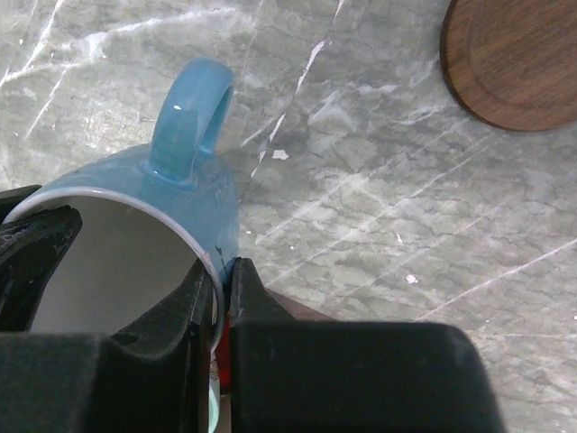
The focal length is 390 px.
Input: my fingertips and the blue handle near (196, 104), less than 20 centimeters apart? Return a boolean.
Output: true
